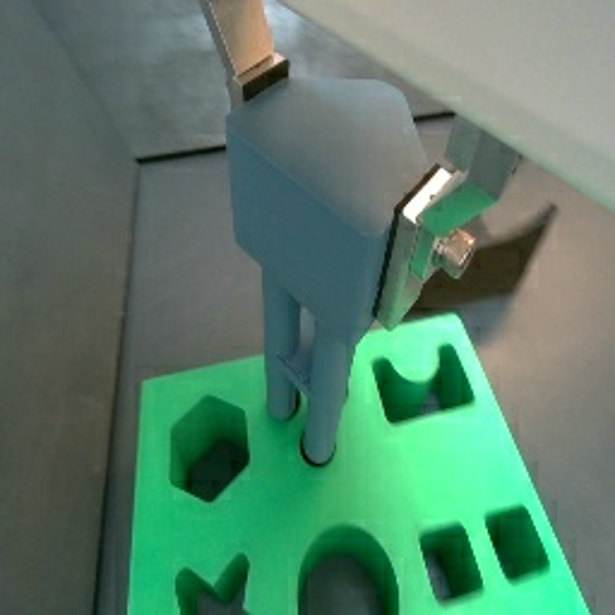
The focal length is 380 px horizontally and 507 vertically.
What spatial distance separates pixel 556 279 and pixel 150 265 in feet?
1.31

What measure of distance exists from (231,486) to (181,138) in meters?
0.36

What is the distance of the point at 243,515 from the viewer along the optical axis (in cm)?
21.3

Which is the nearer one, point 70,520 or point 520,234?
point 70,520

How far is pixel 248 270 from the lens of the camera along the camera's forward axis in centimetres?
37.1

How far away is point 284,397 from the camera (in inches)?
8.59

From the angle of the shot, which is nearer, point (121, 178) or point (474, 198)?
point (474, 198)

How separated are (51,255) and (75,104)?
17.1 cm

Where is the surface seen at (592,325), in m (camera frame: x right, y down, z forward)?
(0.265, 0.010, 0.338)

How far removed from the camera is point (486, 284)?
338 mm

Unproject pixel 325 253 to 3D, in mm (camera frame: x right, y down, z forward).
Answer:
(8, -14, 124)

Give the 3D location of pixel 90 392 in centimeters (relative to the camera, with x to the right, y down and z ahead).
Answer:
(-15.9, 4.7, 28.3)

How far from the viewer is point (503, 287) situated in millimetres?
347

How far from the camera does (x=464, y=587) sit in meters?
0.21

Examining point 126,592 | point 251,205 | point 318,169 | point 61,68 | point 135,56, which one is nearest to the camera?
point 318,169

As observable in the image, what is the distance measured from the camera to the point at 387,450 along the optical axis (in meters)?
0.23

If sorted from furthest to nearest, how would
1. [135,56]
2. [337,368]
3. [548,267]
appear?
[135,56] → [548,267] → [337,368]

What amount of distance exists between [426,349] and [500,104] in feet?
0.71

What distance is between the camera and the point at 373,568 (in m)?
0.23

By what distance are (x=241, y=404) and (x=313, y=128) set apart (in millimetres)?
156

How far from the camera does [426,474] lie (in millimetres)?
223

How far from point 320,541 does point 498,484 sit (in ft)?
0.35

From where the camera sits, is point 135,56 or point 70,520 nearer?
point 70,520
